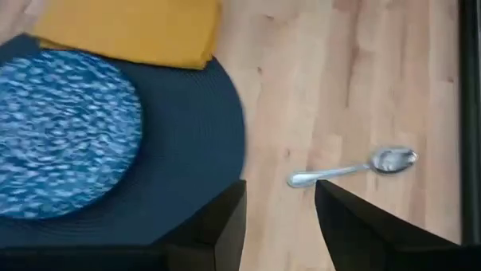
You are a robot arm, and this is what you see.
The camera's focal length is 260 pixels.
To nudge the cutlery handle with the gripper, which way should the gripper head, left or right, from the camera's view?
right

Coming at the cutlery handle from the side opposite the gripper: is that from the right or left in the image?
right

